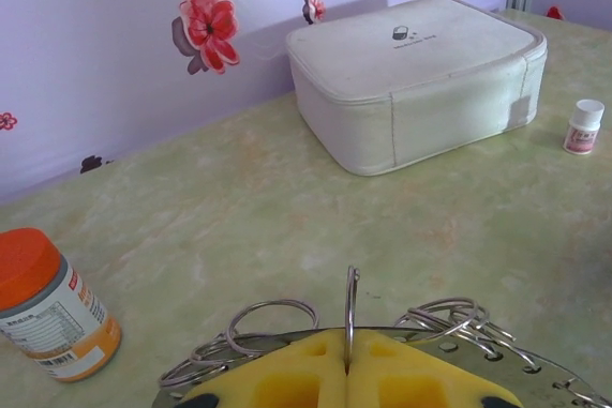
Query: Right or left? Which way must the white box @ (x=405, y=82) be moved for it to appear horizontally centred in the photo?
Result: left
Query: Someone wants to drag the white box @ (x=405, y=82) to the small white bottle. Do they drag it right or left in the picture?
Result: right
